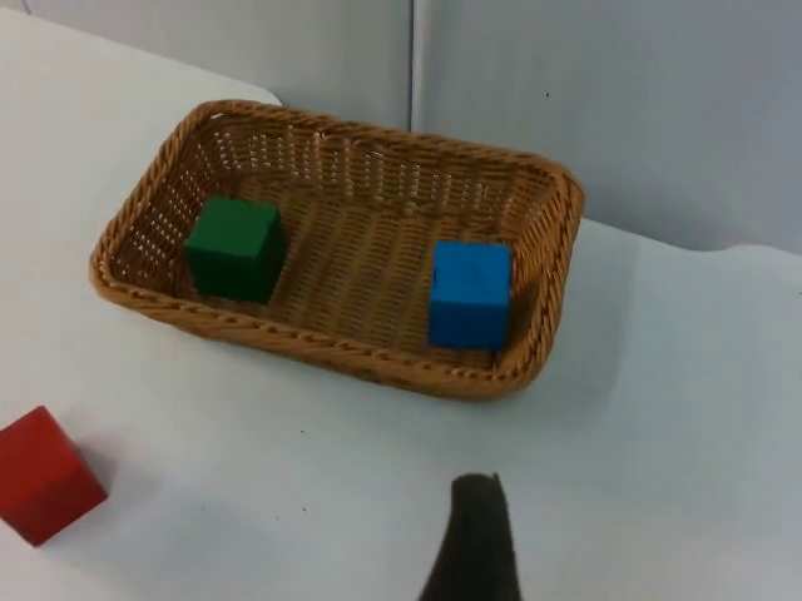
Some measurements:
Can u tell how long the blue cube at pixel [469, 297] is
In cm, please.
6.9 cm
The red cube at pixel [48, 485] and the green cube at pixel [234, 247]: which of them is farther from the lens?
The green cube
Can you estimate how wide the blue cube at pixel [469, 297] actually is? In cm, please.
4.8 cm
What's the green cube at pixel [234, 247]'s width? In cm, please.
6.9 cm
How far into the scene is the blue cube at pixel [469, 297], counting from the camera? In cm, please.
46.8 cm
